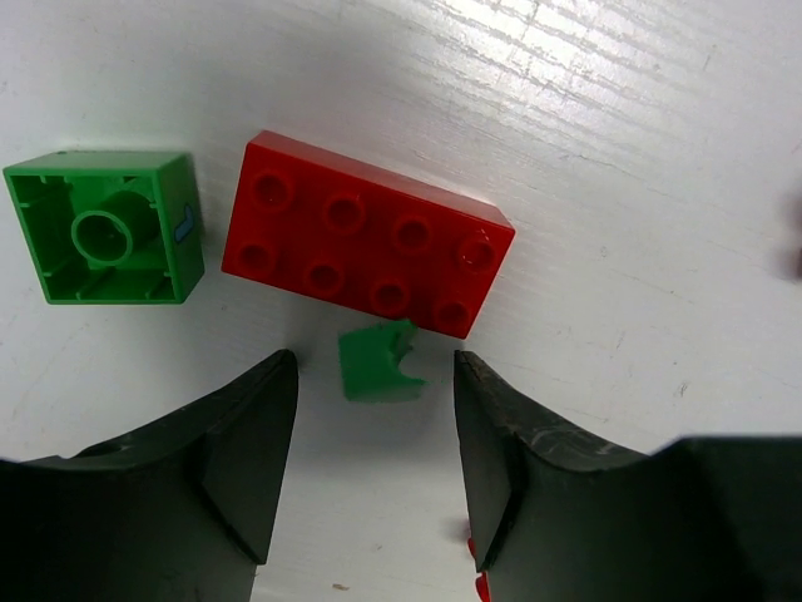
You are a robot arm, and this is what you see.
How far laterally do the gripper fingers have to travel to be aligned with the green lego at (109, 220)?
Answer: 0.060 m left
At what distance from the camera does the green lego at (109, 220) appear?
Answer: around 0.113 m
